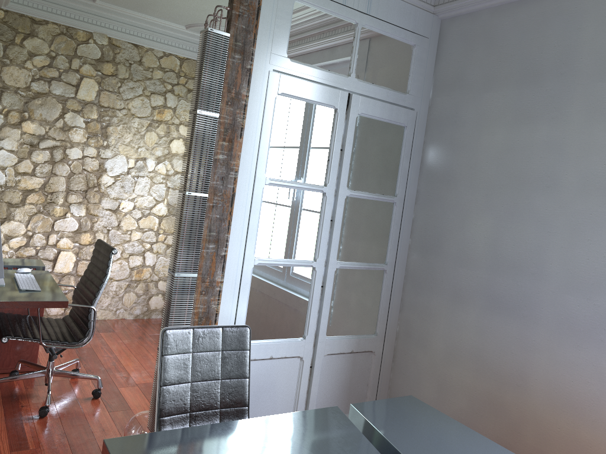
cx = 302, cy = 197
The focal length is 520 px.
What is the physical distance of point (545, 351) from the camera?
2.56 meters

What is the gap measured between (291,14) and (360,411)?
1982mm

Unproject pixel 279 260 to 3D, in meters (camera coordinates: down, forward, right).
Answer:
(0.34, 2.87, -0.13)

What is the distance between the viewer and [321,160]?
117 inches

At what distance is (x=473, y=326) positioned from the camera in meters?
2.92

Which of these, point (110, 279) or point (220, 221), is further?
point (110, 279)

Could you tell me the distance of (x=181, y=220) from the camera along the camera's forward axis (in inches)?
101

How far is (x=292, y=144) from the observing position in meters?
2.85

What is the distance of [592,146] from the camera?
2.47 meters

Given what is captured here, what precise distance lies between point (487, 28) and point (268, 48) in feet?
4.34

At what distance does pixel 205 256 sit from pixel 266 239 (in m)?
0.36

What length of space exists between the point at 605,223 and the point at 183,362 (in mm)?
1986

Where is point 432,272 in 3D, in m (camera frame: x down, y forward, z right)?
(0.46, 3.20, 0.79)

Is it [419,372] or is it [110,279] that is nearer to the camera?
[419,372]

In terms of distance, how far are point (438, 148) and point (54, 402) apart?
9.63 feet

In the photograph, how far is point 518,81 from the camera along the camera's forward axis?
9.35ft

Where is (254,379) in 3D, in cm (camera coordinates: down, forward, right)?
(99, 286, -27)

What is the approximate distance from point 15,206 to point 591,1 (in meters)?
4.70

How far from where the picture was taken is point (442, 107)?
3.28 m

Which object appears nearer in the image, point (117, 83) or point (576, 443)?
point (576, 443)

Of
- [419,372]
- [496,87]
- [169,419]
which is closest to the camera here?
[169,419]

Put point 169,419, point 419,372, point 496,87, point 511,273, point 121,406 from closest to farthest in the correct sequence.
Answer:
1. point 169,419
2. point 511,273
3. point 496,87
4. point 419,372
5. point 121,406

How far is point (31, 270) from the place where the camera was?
3.75 m
